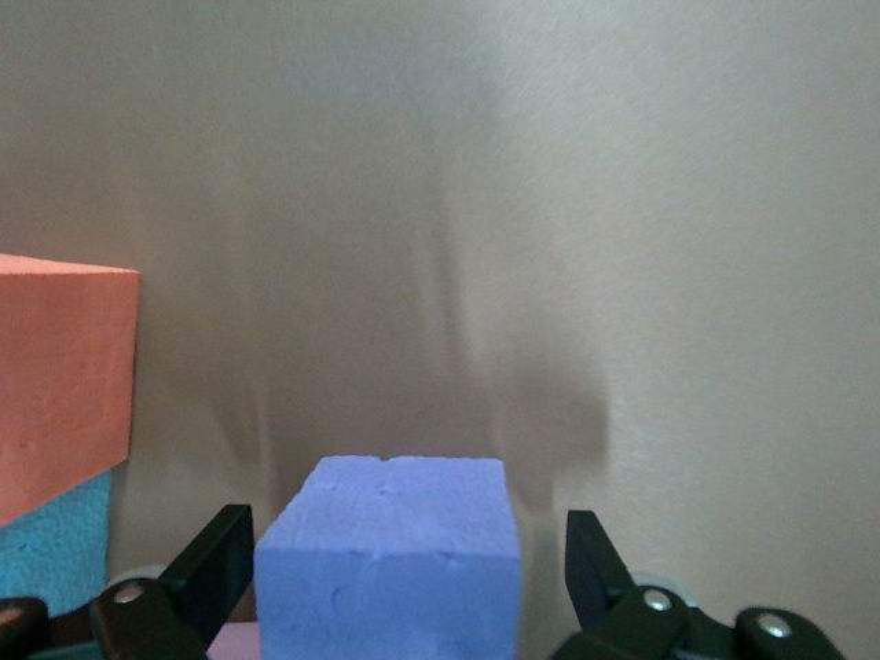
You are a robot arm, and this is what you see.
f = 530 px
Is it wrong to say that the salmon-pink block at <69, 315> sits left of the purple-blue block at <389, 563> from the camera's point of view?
No.
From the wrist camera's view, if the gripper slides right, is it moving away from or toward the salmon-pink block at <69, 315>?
Away from.
